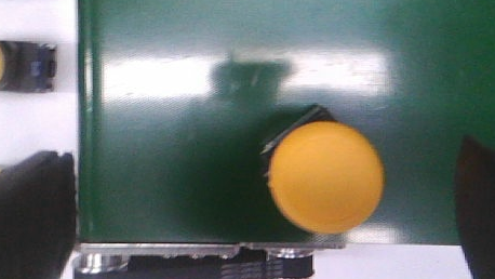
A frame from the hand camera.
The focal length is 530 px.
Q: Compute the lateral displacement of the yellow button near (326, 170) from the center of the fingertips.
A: Roughly 2.0 centimetres right for the yellow button near (326, 170).
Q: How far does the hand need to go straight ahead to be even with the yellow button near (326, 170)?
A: Close to 4.8 centimetres.
